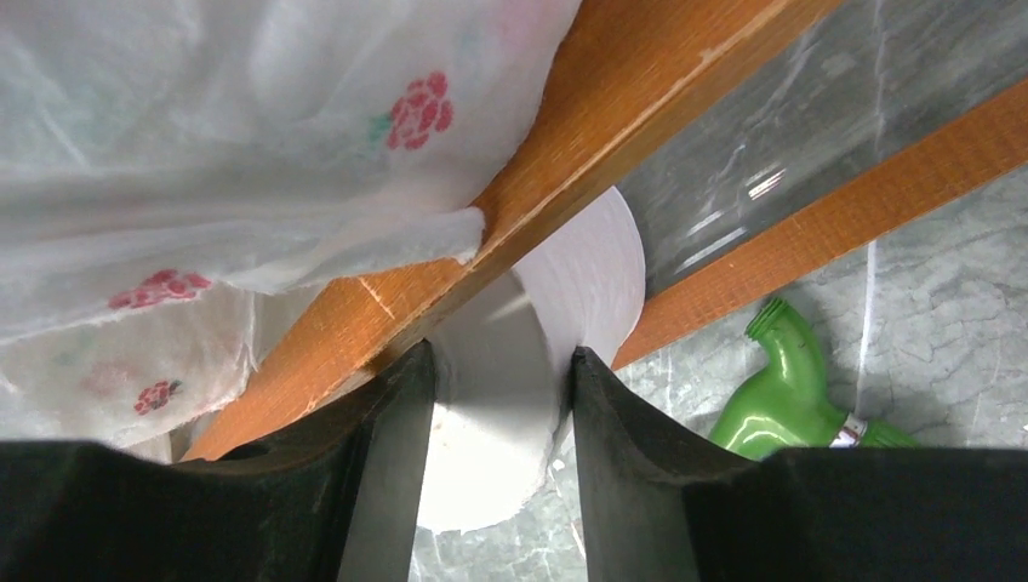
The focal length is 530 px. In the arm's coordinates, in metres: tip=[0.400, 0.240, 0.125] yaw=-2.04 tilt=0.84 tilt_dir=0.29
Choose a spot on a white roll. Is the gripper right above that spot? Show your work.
White roll: at (561, 303)
Where the gripper would land: (503, 354)
Error right in the image ≈ 0.017 m
Error up in the image ≈ 0.019 m
Image right, in the arm's axes = (cos(yaw), sin(yaw)) = (cos(-2.04), sin(-2.04)) = (-0.452, -0.892)
Image up, in the arm's axes = (-sin(yaw), cos(yaw)) = (0.892, -0.452)
Move = error right × image right + error up × image up = 0.017 × (-0.452, -0.892) + 0.019 × (0.892, -0.452) = (0.009, -0.024) m
Goal = tip + move = (0.400, 0.240) + (0.009, -0.024) = (0.409, 0.216) m
Distance to move = √(0.009² + (-0.024)²) = 0.026 m
Lined up (within 0.02 m)? 0.026 ≥ 0.02, so no
